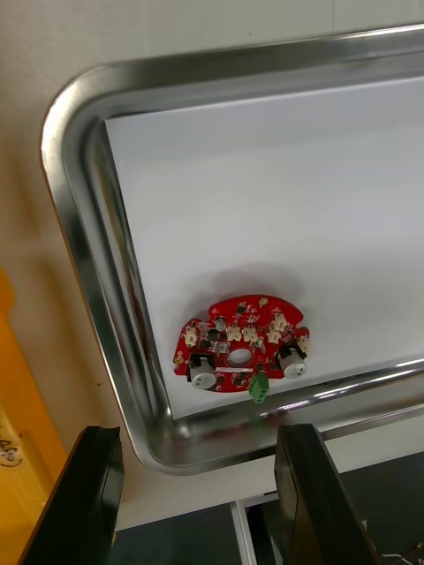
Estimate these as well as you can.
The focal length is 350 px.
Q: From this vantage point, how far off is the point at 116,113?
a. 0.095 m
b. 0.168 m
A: b
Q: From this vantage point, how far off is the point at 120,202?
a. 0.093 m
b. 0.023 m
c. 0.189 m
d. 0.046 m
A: c
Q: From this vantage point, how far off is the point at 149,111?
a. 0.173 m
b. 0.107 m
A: a
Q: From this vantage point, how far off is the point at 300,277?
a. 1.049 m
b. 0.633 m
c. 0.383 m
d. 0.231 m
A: d
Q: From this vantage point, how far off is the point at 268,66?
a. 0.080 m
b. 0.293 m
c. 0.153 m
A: c
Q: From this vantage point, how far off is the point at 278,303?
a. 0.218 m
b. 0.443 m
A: a
